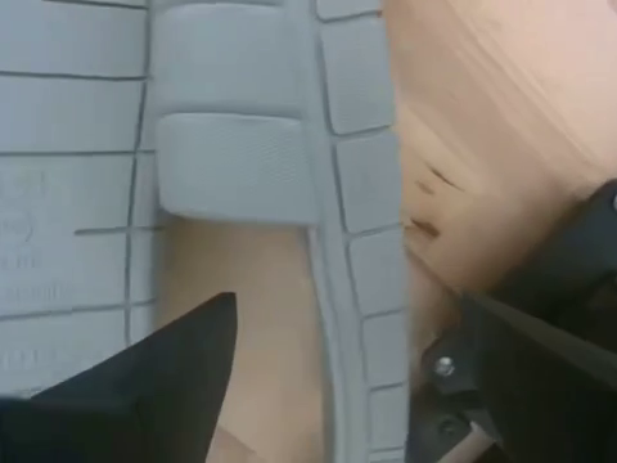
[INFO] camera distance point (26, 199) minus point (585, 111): -6 cm
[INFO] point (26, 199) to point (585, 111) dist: 24 cm
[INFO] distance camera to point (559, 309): 17 cm
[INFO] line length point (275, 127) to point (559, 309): 14 cm
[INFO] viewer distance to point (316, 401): 22 cm
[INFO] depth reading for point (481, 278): 21 cm
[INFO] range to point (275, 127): 11 cm
